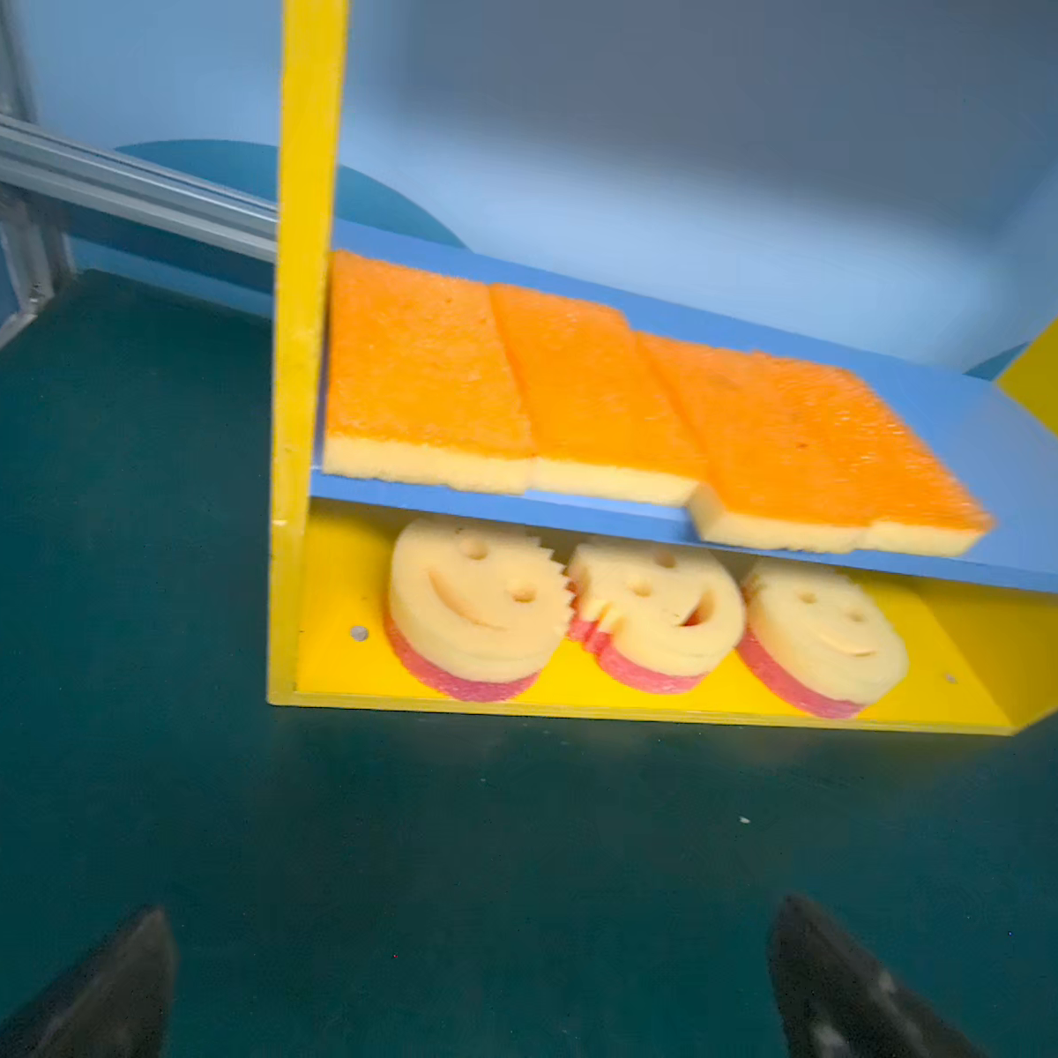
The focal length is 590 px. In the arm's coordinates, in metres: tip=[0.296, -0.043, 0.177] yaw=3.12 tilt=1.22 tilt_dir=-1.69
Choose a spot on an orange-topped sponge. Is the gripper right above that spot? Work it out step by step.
Orange-topped sponge: pixel (614, 443)
Spot straight below the gripper: below the picture
Error right in the picture ≈ 0.063 m
Error up in the picture ≈ 0.160 m
Picture right, in the arm's axes = (cos(yaw), sin(yaw)) = (cos(3.12), sin(3.12)) = (-1.000, 0.022)
Picture up, in the arm's axes = (-sin(yaw), cos(yaw)) = (-0.022, -1.000)
Move = error right × picture right + error up × picture up = 0.063 × (-1.000, 0.022) + 0.160 × (-0.022, -1.000) = (-0.067, -0.159) m
Goal = tip + move = (0.296, -0.043) + (-0.067, -0.159) = (0.229, -0.202) m
Distance to move = √((-0.067)² + (-0.159)²) = 0.173 m
Lined up (within 0.02 m)? 0.173 ≥ 0.02, so no
